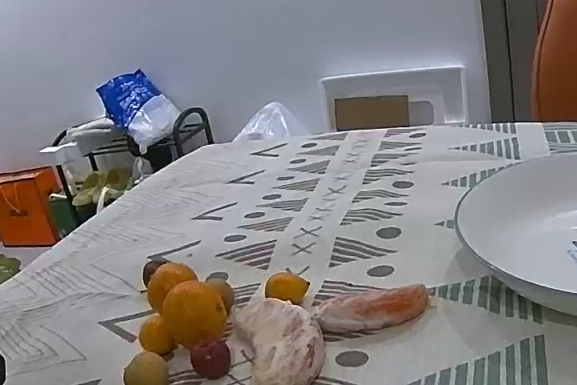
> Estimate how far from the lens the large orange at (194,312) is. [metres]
0.350 metres.
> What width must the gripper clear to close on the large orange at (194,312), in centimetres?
3.9 centimetres.
